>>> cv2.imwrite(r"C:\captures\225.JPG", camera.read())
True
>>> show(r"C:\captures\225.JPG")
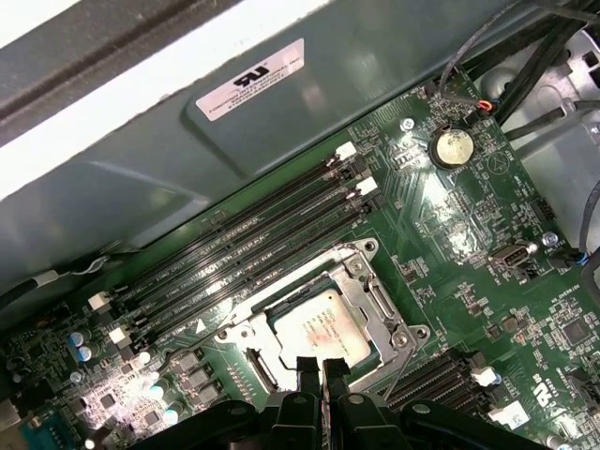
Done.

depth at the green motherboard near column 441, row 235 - 203 mm
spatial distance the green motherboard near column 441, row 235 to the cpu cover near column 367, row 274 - 47 mm
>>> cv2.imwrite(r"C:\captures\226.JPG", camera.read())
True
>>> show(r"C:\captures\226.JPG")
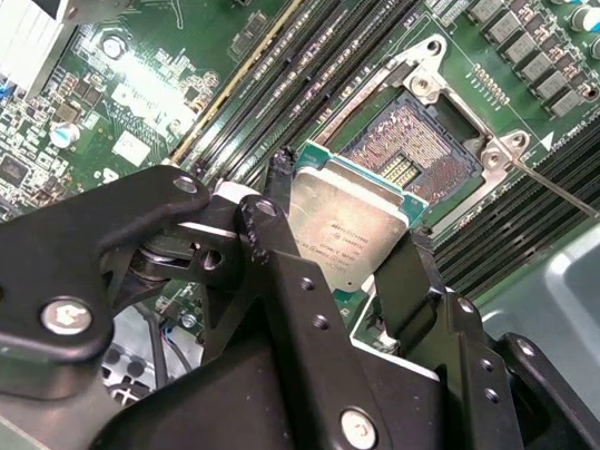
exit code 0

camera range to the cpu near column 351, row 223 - 145 mm
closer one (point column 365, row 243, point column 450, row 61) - point column 365, row 243
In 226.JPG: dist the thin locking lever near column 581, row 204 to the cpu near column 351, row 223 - 80 mm
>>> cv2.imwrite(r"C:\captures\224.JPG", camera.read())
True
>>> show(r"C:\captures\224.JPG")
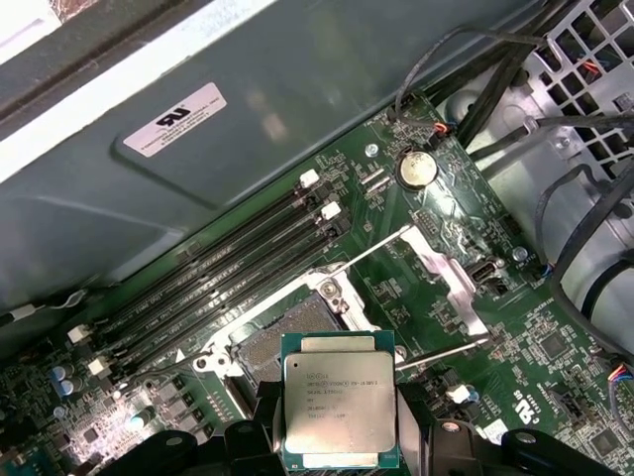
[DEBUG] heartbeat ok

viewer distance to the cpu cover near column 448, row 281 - 216 mm
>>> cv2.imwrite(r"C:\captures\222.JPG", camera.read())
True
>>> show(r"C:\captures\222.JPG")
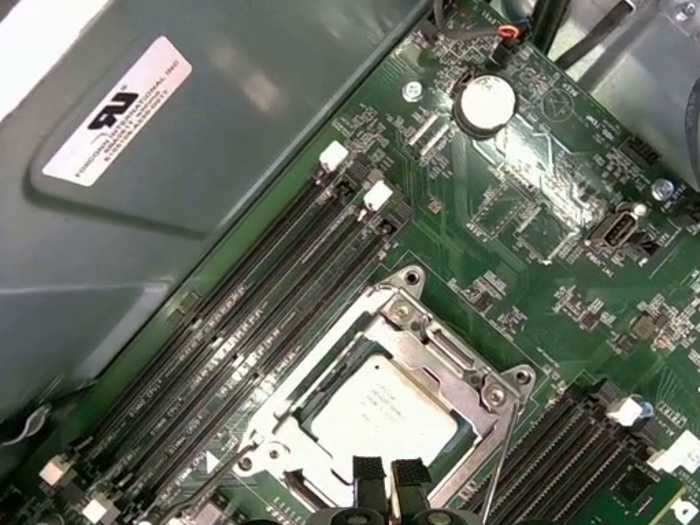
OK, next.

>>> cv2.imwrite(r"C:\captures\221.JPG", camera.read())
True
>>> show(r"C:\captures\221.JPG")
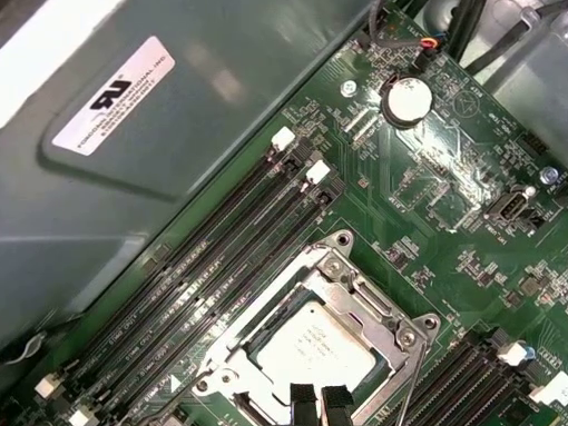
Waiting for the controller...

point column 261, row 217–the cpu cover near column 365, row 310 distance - 63 mm
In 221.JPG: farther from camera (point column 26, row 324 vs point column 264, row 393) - point column 264, row 393
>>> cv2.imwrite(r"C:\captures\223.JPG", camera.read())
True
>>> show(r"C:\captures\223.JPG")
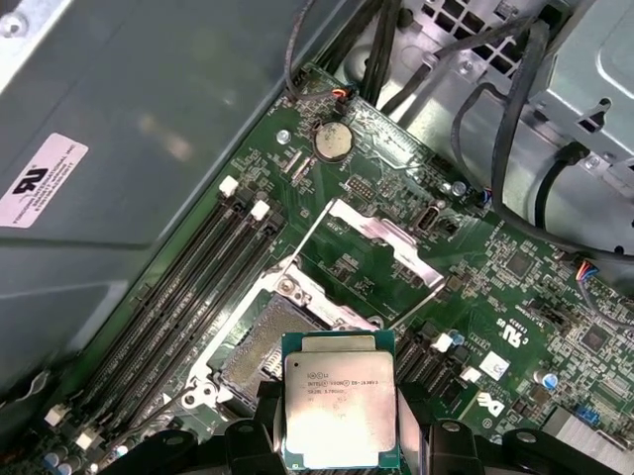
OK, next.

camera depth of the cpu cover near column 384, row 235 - 214 mm
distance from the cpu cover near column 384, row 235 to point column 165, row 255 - 121 mm
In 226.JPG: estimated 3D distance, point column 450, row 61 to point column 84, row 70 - 146 mm
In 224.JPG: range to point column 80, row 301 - 213 mm
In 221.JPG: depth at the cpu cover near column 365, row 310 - 193 mm
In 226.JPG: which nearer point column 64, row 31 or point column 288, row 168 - point column 288, row 168
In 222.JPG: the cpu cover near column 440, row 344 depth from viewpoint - 196 mm
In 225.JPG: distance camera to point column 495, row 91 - 218 mm
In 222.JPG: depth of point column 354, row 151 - 203 mm
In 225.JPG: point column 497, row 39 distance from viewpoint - 214 mm
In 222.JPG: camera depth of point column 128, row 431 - 203 mm
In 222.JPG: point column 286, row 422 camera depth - 196 mm
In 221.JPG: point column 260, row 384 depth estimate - 194 mm
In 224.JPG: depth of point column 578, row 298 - 228 mm
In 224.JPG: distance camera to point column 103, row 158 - 108 mm
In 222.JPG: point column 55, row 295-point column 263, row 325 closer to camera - point column 55, row 295
